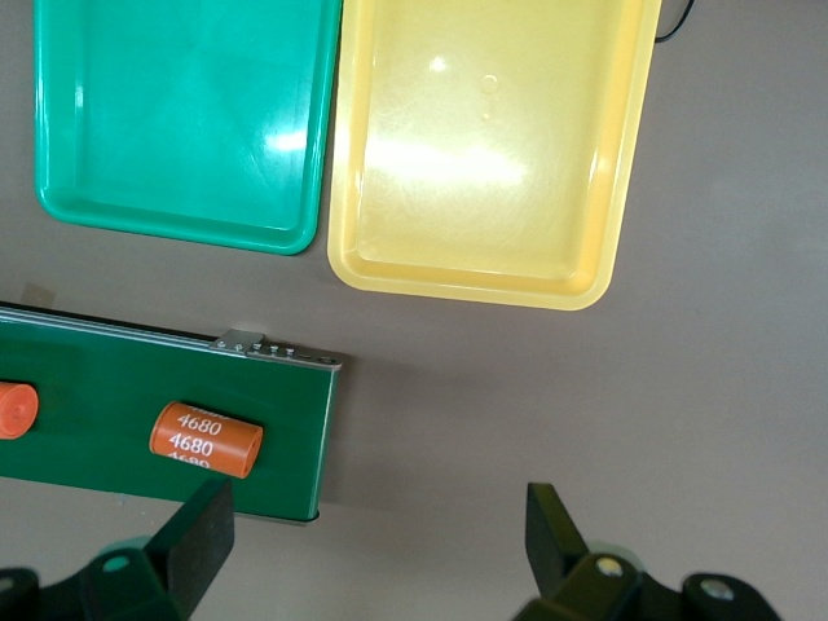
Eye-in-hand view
Would taping a card over the left half of the image leave the green tray at <183, 109> mostly uncovered?
Options: yes | no
no
Which half of the photo could be discarded by mistake without losing the green tray at <183, 109>, left or right?
Options: left | right
right
